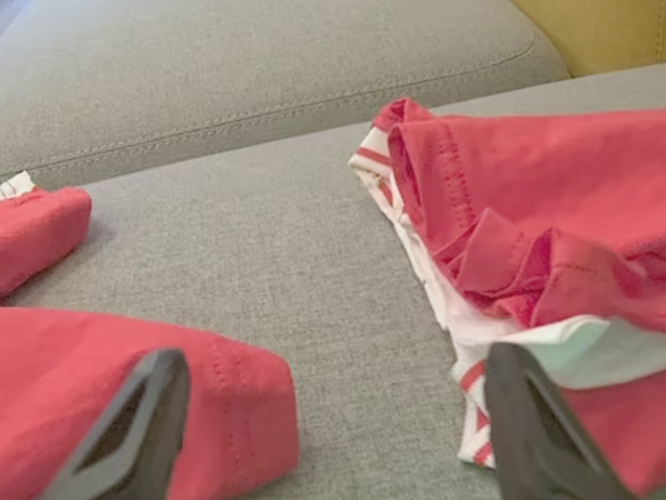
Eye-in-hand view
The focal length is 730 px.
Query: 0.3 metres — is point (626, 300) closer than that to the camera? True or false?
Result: true
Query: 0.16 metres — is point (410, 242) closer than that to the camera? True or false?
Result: false
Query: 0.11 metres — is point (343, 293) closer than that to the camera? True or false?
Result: false
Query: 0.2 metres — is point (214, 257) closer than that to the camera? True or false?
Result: false
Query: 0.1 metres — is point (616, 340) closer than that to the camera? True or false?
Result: false
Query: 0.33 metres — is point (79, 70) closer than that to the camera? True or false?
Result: false
